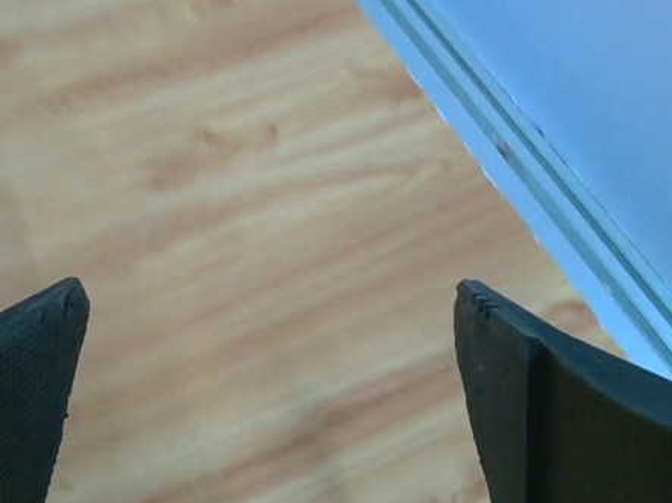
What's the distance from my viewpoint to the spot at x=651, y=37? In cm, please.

35

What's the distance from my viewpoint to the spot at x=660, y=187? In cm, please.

39

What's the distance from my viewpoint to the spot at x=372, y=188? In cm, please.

38

